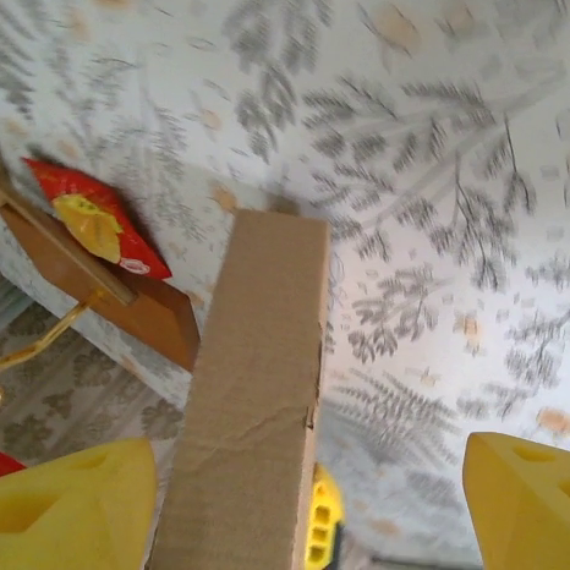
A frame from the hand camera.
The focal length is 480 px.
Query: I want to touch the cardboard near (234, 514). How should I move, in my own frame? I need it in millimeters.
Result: left by 21 millimetres, down by 49 millimetres and forward by 26 millimetres
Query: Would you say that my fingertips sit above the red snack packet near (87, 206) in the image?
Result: no
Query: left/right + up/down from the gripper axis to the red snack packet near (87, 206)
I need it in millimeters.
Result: left by 151 millimetres and down by 25 millimetres
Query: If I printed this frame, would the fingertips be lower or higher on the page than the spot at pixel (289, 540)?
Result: higher
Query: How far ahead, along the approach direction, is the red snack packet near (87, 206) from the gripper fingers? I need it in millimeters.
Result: 254 millimetres
